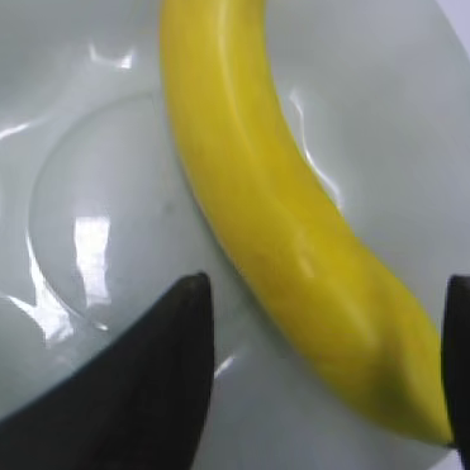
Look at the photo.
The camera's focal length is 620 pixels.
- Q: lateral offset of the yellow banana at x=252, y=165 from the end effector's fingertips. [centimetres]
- 2.2 centimetres left
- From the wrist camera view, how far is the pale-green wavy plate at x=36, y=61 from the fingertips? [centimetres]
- Approx. 15.2 centimetres
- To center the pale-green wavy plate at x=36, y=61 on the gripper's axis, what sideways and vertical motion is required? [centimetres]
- 9.9 centimetres left and 2.8 centimetres up
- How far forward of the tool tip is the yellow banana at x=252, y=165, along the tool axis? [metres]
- Approx. 0.079 metres
